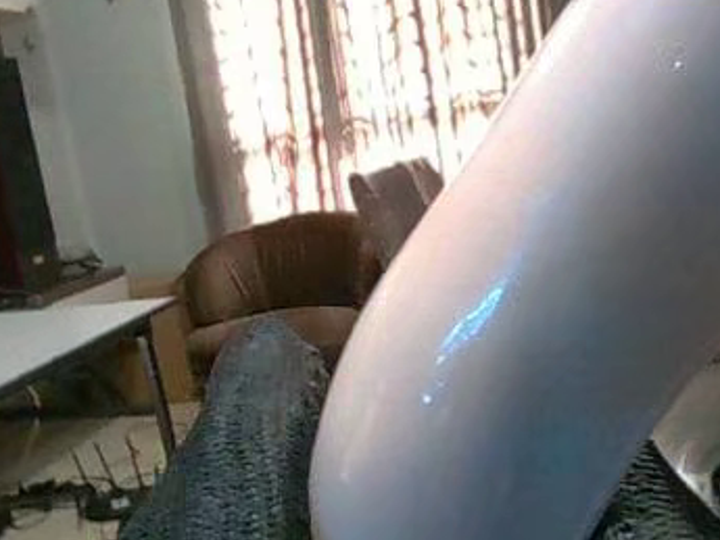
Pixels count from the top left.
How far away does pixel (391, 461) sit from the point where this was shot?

approx. 6.4 cm

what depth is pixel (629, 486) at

approx. 6.9 cm

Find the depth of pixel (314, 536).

approx. 6.8 cm

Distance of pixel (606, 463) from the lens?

approx. 6.2 cm

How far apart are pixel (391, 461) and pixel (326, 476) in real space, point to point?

approx. 0.7 cm

